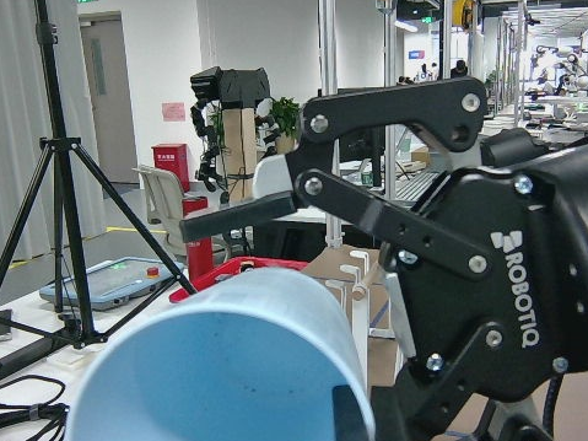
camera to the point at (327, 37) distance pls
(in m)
1.327 metres.
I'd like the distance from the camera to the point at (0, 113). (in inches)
158.9 inches.
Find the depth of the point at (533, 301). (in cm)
19.0 centimetres.
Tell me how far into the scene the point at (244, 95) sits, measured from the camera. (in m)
2.236 metres.
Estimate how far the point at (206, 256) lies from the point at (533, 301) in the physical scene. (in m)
1.305 metres.
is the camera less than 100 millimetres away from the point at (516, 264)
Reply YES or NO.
NO.
